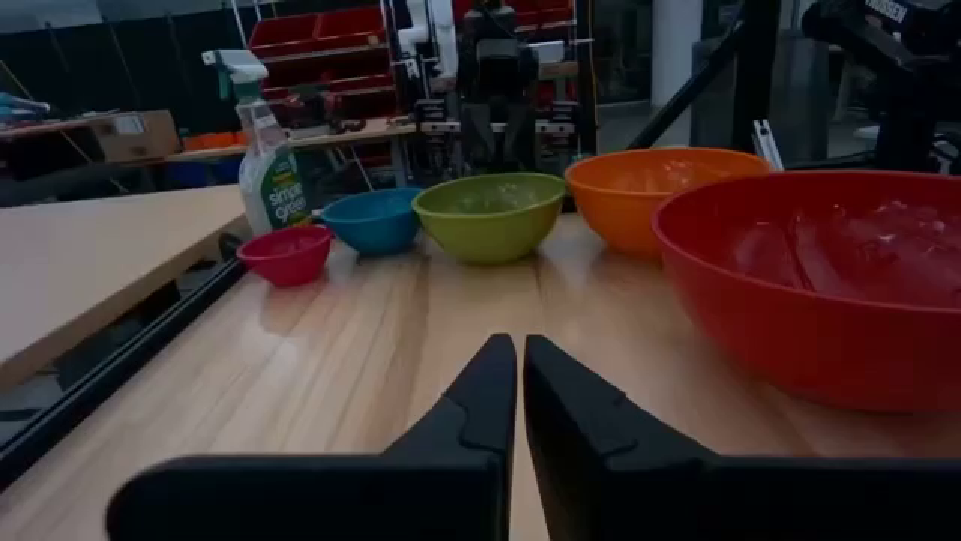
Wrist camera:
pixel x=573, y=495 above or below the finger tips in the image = Below.
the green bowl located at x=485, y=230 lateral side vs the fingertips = Left.
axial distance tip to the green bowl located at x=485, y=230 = 0.441 metres.
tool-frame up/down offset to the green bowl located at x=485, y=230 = Down 0.087 metres.
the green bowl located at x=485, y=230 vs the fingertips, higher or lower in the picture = Higher.
